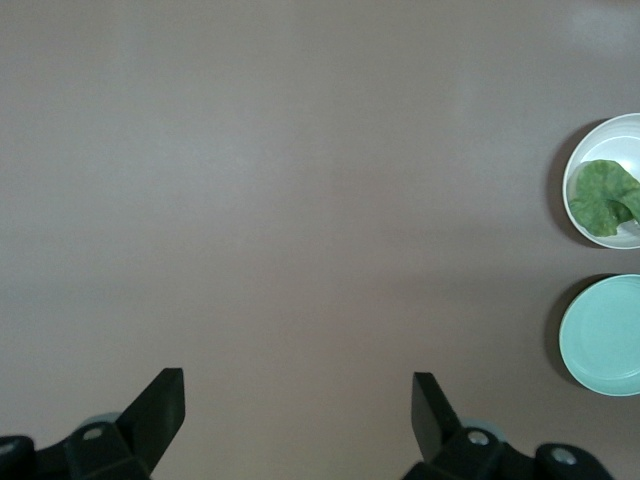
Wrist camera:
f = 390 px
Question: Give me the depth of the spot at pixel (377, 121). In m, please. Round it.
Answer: Its depth is about 0.59 meters.

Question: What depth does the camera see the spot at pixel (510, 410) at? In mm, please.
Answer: Maybe 648 millimeters.

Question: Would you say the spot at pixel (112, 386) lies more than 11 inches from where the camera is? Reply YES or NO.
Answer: YES

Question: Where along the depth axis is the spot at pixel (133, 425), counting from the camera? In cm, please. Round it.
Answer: About 11 centimeters.

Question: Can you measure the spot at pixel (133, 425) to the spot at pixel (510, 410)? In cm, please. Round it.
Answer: Approximately 69 centimeters.

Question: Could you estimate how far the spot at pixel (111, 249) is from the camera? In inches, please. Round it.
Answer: Roughly 25 inches from the viewpoint.

